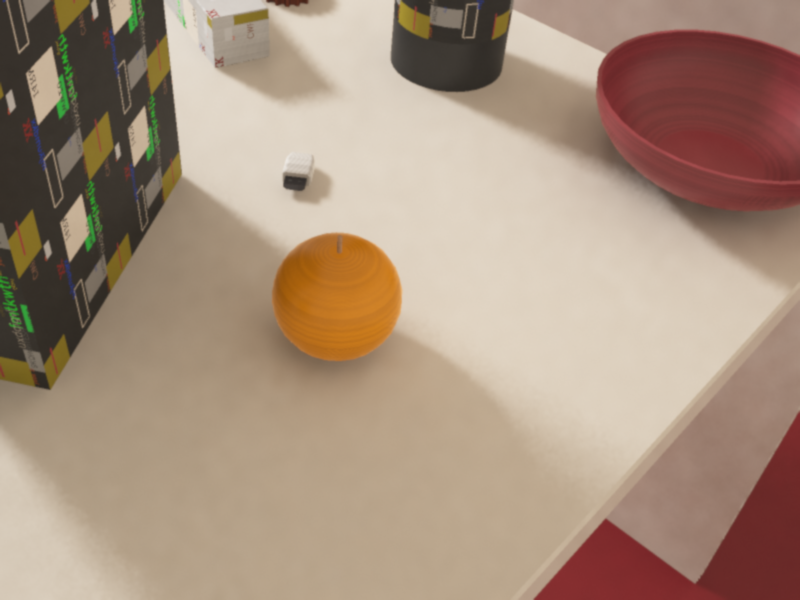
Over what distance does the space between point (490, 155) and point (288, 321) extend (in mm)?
240

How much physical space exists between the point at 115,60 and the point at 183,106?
0.188m

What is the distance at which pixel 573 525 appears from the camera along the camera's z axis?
0.449 m

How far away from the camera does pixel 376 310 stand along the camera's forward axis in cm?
47.6

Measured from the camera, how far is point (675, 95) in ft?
2.302

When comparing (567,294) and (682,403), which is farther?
(567,294)

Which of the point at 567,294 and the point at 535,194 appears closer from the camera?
the point at 567,294

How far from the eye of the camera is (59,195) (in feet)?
1.478

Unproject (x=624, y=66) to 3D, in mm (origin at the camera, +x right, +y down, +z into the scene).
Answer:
(161, -168, 680)

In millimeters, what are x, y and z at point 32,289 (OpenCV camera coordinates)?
(-171, -5, 442)

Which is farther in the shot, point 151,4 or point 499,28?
point 499,28

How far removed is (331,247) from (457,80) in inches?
10.69

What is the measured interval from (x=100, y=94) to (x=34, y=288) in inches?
4.09

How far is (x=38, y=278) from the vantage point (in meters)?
0.446

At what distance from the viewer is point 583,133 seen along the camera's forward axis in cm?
68.4

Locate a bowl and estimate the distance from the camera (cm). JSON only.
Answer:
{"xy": [706, 116], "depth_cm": 70.0}

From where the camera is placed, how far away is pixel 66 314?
0.483m

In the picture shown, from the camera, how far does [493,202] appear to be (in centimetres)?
61.9
